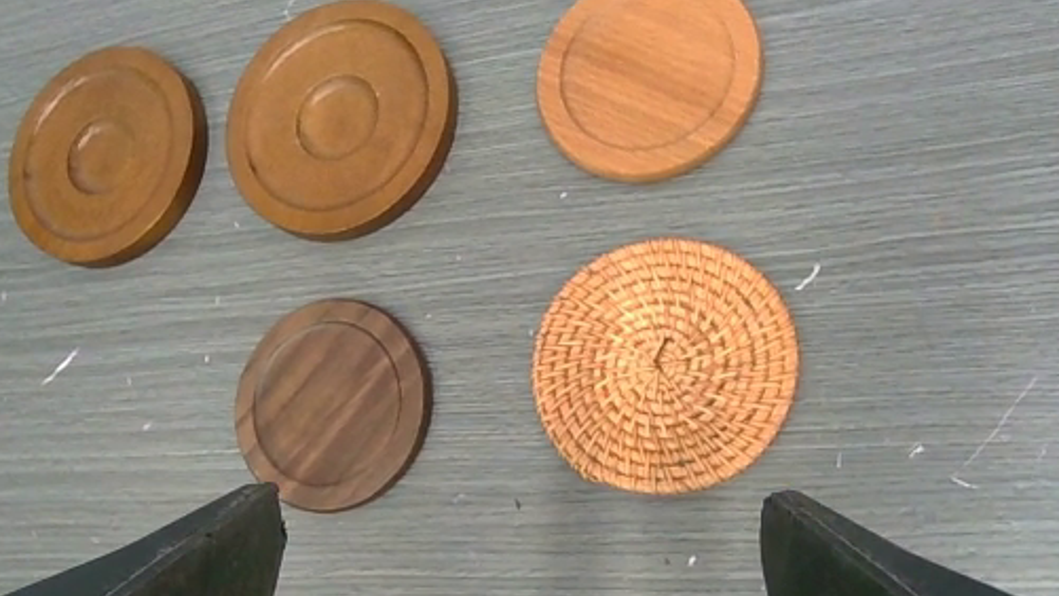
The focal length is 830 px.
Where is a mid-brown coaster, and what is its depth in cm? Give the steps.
Pixel: (110, 138)
Edge pixels: (45, 251), (168, 66)
Span in the image = sqrt((168 - 45)**2 + (251 - 66)**2) = 222 px
Actual span ~ 10.7 cm
Distance = focal length * actual span / span in the image = 830 * 10.7 / 222 = 40.0 cm
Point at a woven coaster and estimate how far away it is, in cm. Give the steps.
Pixel: (664, 360)
Edge pixels: (533, 366), (797, 366)
Span in the image = 797 - 533 = 264 px
Actual span ~ 9.8 cm
Distance = focal length * actual span / span in the image = 830 * 9.8 / 264 = 30.8 cm
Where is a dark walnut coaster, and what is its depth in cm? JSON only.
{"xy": [332, 398], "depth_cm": 34.6}
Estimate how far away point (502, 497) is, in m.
0.325
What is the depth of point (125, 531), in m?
0.373
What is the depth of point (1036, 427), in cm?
27.6
